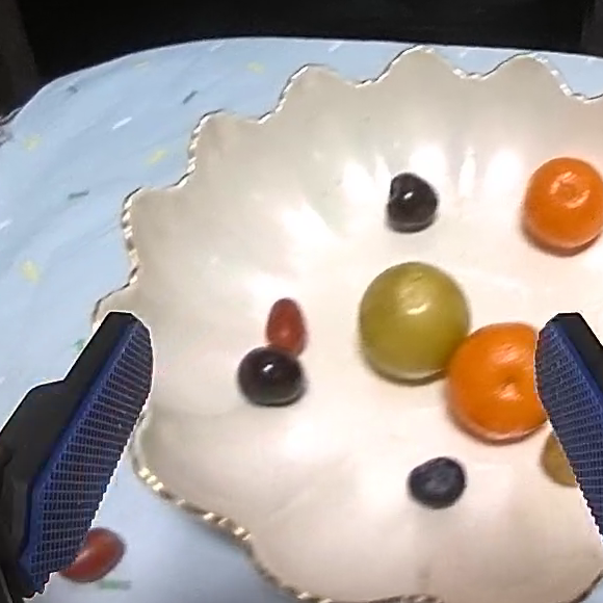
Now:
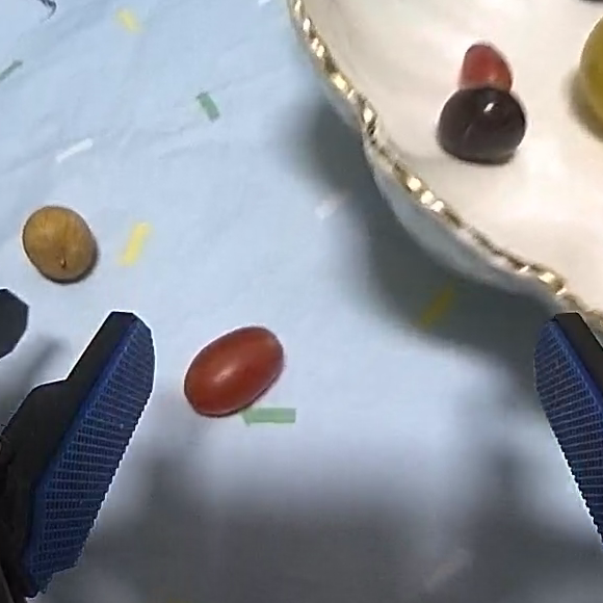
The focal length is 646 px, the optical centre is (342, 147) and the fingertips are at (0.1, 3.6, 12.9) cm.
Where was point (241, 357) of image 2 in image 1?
[95, 545]
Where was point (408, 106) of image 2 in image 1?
[213, 362]
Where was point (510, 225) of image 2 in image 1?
[287, 458]
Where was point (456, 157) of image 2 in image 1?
[251, 403]
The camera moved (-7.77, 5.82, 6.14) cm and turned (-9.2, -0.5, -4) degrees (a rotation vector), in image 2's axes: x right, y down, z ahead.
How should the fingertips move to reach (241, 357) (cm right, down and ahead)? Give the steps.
In image 1: (95, 545)
Lens distortion: too large to triangulate
Depth ≈ 15.8 cm
Right of the camera ≈ -2.6 cm
Down from the camera ≈ 5.4 cm
From the fingertips = (right, down, depth) − fingertips = (-2.6, 5.4, 15.8) − (0.1, 3.6, 12.9) = (-2.7, 1.8, 2.9) cm
Between the fingers? no
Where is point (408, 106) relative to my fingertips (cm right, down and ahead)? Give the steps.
In image 1: (213, 362)
Lens distortion: noticeable, but triangulation still works here
With the camera's turn undone = (213, 362) rotated by (9.2, 0.5, 4) degrees = (213, 243)
Shift in x = 213 − 408 = -195 px
Pixels from centre = 213 − 342 = -129 px
Depth = (focal length × move right − pixels from centre × move ahead) / shift = (646 × (-7.77) − (-129) × 6.14) / (-195) = (-5019.42 − (-792.06)) / (-195) = -4227.36 / (-195) = 21.7 cm
Right of the camera = (x − centre x) × depth / focal length = (408 − 342) × 21.7 / 646 = 2.2 cm
Down from the camera = (y − centre y) × depth / focal length = (106 − 147) × 21.7 / 646 = -1.4 cm
From the fingertips = (right, down, depth) − fingertips = (2.2, -1.4, 21.7) − (0.1, 3.6, 12.9) = (2.1, -5.0, 8.8) cm
Between the fingers? no
